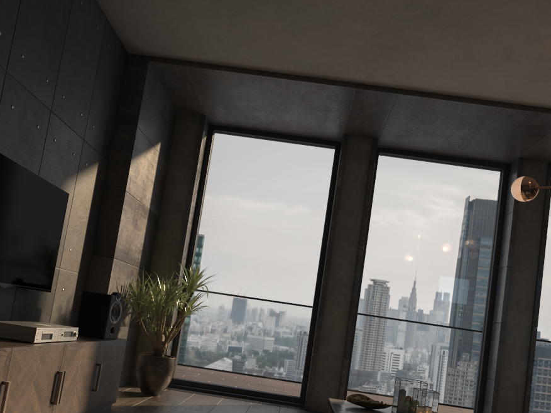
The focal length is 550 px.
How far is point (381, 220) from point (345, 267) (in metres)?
0.76

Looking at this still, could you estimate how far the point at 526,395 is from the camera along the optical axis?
5530 millimetres

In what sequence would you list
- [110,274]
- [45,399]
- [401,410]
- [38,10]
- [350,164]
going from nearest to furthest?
[45,399] < [38,10] < [401,410] < [110,274] < [350,164]

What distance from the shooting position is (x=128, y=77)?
5.16 m

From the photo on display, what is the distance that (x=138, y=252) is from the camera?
5.50m

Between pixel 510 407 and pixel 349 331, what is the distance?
184 cm

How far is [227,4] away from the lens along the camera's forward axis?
419 centimetres

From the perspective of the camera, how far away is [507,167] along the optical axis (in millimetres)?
6319

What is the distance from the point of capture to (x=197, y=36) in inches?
185

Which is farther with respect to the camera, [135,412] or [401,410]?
[135,412]

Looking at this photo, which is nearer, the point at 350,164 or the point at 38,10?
the point at 38,10

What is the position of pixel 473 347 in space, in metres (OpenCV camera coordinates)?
(2.18, 1.54, 5.94)

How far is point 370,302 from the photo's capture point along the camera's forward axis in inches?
240

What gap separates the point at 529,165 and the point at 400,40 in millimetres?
2679

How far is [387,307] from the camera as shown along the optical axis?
6064 mm

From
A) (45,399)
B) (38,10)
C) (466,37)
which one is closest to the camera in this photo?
(45,399)

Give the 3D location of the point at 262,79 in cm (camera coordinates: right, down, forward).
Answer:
(-11, -114, 518)

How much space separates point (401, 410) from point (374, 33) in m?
2.76

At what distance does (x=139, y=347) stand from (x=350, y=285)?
236 centimetres

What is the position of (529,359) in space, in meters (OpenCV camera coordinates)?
(2.65, 1.59, 5.61)

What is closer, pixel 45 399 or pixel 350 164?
pixel 45 399

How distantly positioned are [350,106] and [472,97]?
1.12 meters

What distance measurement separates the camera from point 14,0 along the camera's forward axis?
10.9 feet
